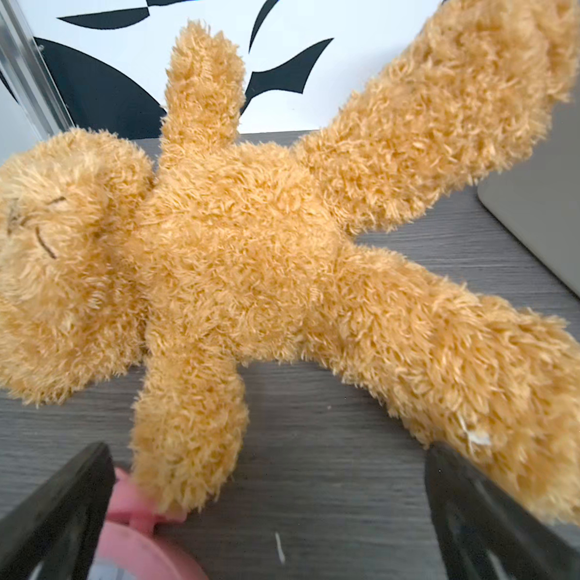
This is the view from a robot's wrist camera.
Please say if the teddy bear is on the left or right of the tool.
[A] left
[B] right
[A]
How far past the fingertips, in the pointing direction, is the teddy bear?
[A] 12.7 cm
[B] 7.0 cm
[B]
